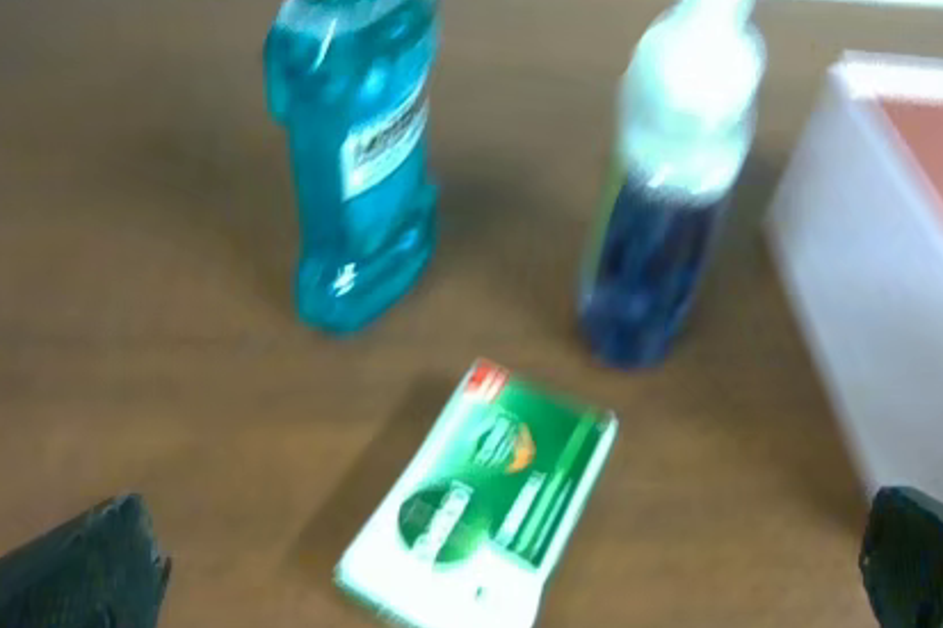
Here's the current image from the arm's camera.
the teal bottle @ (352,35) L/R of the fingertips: left
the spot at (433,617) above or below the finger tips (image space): below
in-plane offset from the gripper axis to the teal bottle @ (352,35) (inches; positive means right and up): -2.1, 1.4
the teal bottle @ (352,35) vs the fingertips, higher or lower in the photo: higher
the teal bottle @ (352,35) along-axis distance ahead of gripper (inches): 6.6
